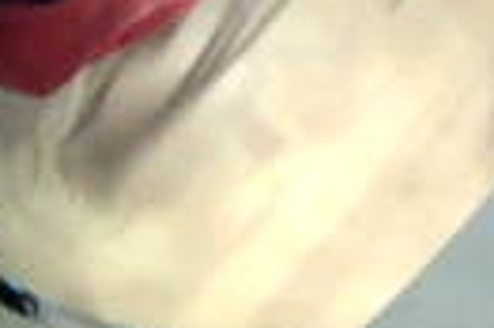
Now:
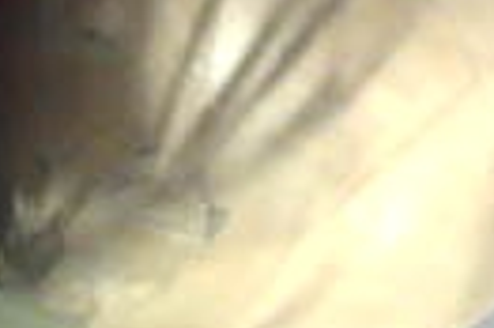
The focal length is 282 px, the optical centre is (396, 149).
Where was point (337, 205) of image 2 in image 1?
[439, 10]
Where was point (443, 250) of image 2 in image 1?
[478, 69]
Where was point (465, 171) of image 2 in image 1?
[487, 13]
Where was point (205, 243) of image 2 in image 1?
[386, 14]
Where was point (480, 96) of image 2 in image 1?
out of view
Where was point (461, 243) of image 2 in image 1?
[487, 68]
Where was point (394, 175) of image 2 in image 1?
[460, 2]
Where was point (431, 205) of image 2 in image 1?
[474, 28]
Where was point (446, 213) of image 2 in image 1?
[480, 37]
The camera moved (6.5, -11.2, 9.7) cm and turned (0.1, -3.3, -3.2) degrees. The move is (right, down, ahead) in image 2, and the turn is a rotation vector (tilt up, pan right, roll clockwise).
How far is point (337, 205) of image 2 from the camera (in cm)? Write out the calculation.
Same point in image 1: (439, 10)
Lens distortion: too large to triangulate
Depth by eye: about 8.6 cm
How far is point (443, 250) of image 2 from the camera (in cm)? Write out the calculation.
Same point in image 1: (478, 69)
Lens distortion: small
Without the rotation = (478, 69) rotated by (-0.1, 3.3, 3.2) degrees = (500, 73)
Shift in y = 73 - 250 = -177 px
Pixels from centre = 73 - 149 = -76 px
Depth = (focal length * move down - pixels from centre * move ahead) / shift = (282 * (-11.2) - (-76) * 9.7) / (-177) = (-3158.4 - (-737.2)) / (-177) = -2421.2 / (-177) = 13.7 cm
